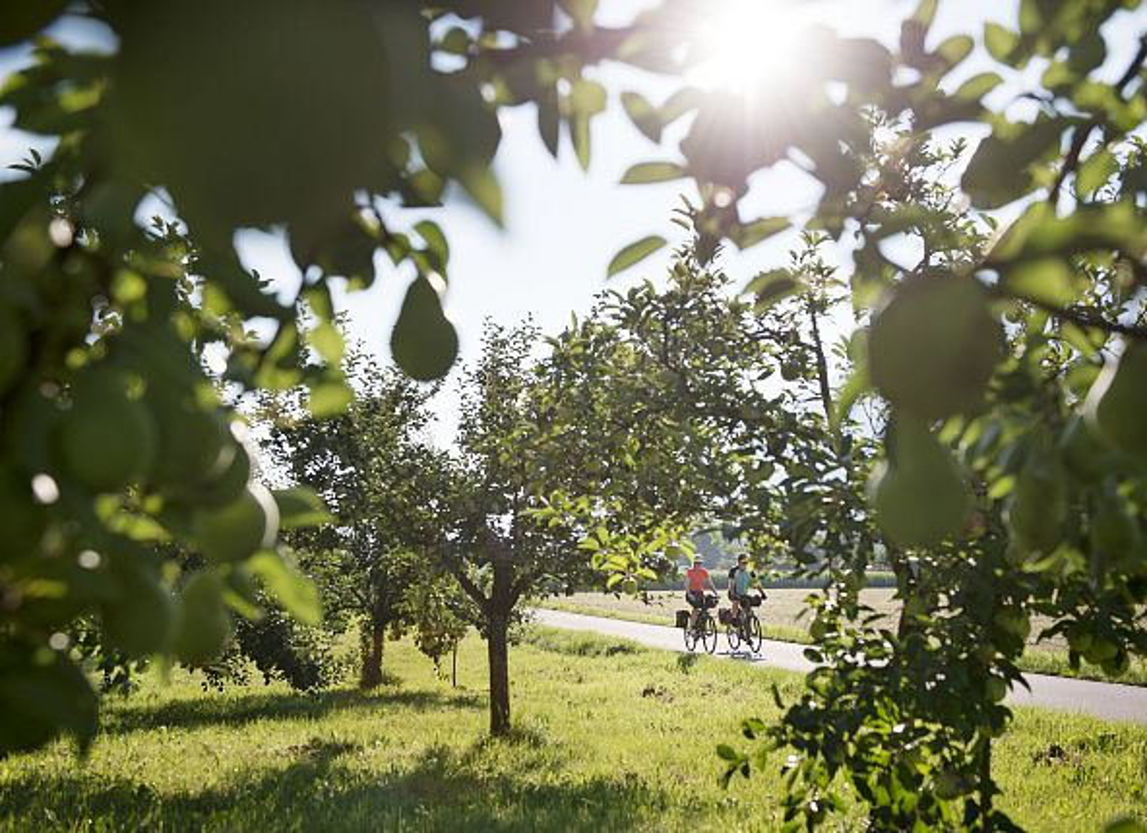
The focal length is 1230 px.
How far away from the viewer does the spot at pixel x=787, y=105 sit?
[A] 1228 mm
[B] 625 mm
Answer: [B] 625 mm
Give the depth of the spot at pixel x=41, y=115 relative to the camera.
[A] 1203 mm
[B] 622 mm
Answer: [B] 622 mm
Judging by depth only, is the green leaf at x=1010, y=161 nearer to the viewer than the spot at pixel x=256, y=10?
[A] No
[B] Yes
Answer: [A] No
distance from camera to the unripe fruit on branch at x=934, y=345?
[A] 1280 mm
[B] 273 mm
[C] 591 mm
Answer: [C] 591 mm
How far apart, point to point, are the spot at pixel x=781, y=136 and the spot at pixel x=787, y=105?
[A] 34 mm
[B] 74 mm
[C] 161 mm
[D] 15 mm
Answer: [D] 15 mm
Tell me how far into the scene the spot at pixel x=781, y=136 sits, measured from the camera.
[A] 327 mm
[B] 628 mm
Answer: [B] 628 mm
